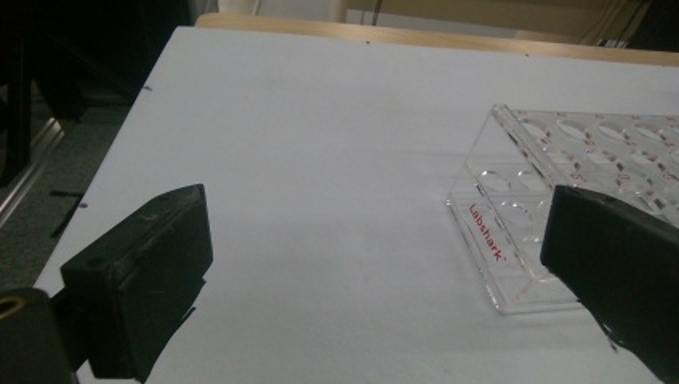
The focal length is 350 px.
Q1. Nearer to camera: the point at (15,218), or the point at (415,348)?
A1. The point at (415,348)

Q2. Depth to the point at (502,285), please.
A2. 18.6 cm

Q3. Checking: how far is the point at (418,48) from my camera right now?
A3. 39.4 cm

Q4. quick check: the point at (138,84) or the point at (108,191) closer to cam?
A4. The point at (108,191)

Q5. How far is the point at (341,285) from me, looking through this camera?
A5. 17.8 cm

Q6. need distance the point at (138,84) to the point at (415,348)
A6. 142.7 cm

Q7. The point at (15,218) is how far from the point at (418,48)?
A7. 116.2 cm

